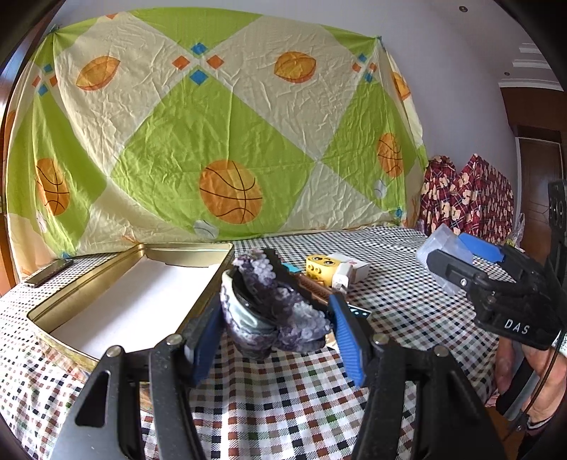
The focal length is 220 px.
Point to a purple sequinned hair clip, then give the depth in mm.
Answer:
[276, 311], 100 mm

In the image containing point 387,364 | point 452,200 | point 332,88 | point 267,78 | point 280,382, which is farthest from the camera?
point 452,200

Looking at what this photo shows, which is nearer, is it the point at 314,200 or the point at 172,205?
the point at 172,205

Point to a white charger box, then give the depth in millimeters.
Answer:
(349, 271), 285 millimeters

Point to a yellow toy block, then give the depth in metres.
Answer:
(319,267), 0.323 metres

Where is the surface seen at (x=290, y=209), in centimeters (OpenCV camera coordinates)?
(3.6, -8.6, 57.3)

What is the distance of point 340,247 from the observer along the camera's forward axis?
50.5 centimetres

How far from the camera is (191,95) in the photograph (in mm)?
406

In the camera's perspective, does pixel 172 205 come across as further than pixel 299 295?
Yes

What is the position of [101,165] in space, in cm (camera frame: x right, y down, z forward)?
(-43.4, -18.9, 37.9)

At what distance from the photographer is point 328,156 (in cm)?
57.1

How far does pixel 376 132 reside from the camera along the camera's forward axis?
1.995 feet

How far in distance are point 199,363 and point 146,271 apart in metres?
0.331

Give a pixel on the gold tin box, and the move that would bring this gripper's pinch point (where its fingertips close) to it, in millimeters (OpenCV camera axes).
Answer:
(114, 277), offset (-267, 23, 150)

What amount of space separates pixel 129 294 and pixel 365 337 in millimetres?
314

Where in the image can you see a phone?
[50,272]

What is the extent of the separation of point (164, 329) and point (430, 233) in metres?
0.924

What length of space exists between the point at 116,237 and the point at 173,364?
1.785 ft

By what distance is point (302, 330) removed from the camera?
0.305 feet

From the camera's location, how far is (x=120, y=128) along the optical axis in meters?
0.363

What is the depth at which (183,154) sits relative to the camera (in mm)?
443

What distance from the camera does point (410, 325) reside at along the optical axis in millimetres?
204
